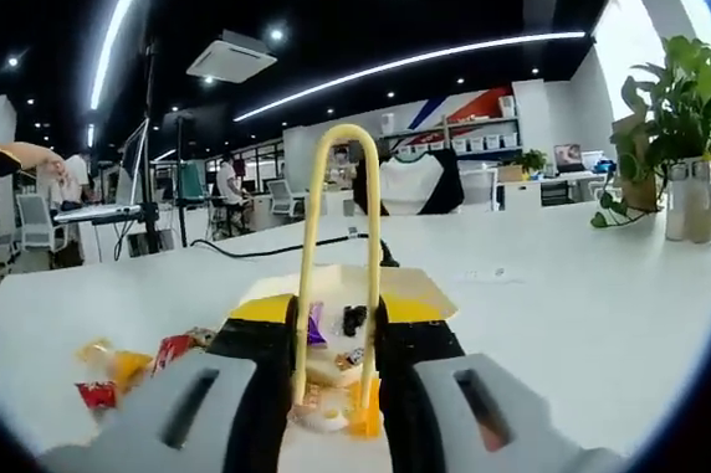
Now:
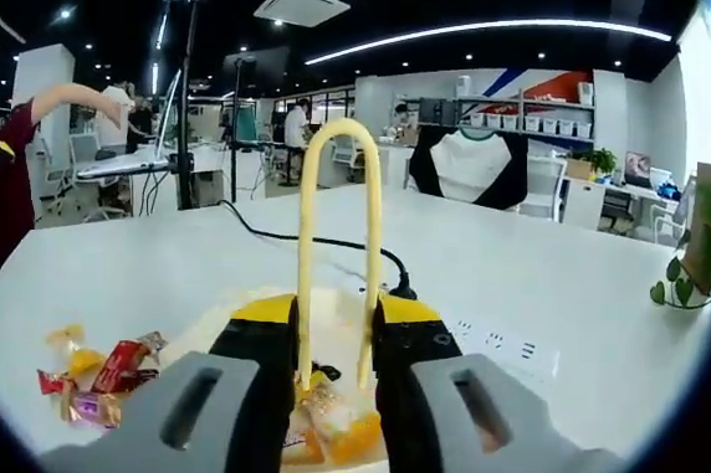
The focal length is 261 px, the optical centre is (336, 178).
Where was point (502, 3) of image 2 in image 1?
[419, 38]
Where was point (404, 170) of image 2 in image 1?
[343, 207]
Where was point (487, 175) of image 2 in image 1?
[425, 189]
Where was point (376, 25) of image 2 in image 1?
[300, 75]
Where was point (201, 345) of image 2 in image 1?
hidden
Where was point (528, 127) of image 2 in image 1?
[457, 149]
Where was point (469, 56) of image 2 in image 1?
[391, 93]
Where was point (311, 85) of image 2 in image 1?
[240, 141]
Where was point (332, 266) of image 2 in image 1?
[317, 266]
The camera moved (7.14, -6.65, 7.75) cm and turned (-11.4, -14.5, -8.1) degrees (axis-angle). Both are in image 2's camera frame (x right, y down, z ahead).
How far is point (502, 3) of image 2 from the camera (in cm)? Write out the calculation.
Match in image 1: (419, 38)
Lens distortion: too large to triangulate
Depth by eye ≈ 233.9 cm
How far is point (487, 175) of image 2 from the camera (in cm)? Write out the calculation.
Match in image 1: (425, 189)
Lens distortion: too large to triangulate
Depth by eye ≈ 79.4 cm
